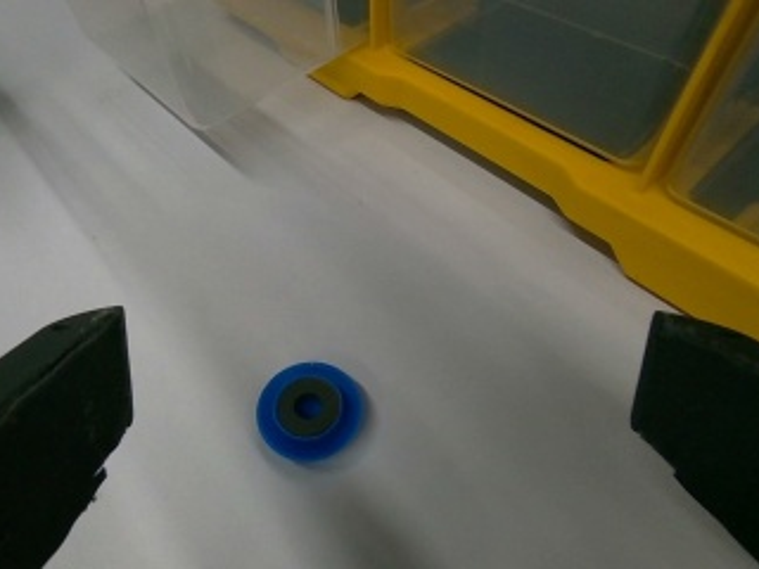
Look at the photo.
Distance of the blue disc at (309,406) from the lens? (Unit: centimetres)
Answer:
~15 cm.
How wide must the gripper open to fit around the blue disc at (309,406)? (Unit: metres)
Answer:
~0.03 m.
